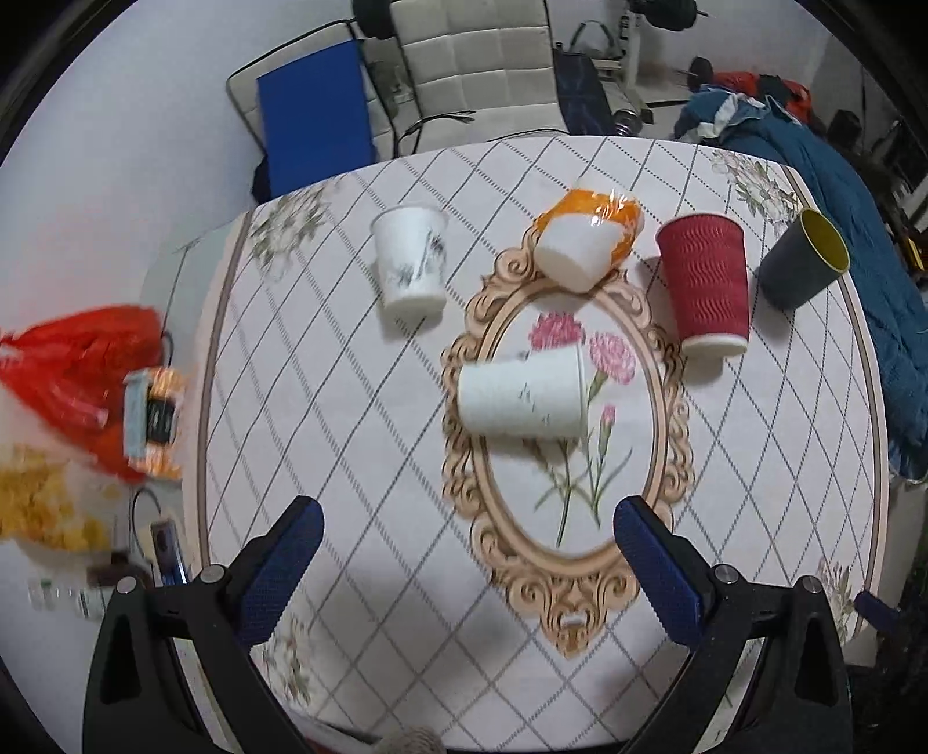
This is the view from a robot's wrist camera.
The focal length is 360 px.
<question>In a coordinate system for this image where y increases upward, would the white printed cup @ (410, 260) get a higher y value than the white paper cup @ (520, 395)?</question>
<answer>Yes</answer>
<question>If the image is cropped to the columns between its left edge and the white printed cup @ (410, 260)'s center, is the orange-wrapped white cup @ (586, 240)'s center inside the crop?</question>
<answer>No</answer>
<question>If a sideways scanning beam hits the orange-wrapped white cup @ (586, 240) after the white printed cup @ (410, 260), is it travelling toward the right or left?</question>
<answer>Right</answer>
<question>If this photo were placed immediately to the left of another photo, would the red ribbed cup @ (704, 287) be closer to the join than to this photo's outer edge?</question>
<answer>Yes</answer>
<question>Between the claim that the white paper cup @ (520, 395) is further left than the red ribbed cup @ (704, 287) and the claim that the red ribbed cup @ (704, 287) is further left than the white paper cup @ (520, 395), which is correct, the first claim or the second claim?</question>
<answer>The first claim</answer>
